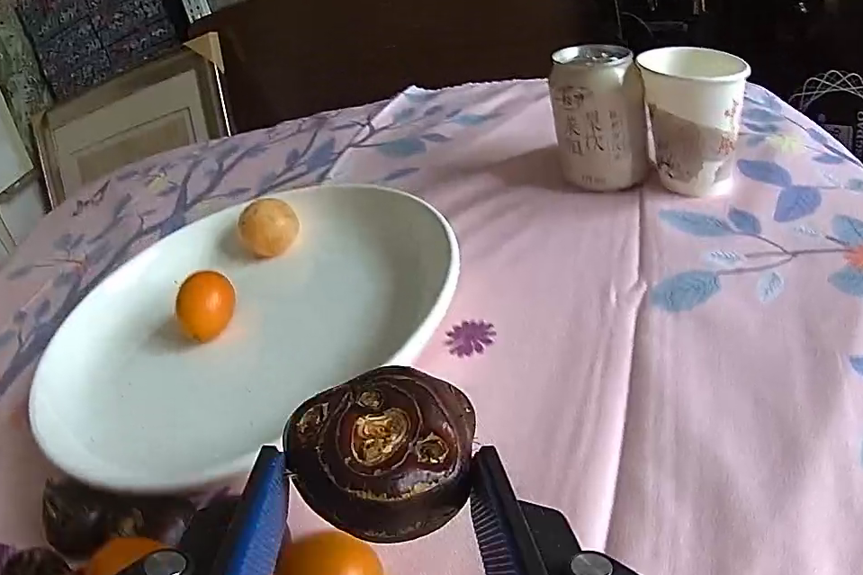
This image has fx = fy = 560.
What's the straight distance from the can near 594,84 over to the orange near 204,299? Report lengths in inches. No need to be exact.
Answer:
About 10 inches
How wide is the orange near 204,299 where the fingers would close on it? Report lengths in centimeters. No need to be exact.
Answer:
About 4 centimeters
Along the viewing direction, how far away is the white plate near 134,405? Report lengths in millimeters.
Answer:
About 289 millimeters
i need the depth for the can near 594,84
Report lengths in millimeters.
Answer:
About 300 millimeters
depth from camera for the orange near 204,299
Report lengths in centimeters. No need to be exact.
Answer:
About 31 centimeters
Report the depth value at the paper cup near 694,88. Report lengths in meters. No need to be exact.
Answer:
About 0.26 meters
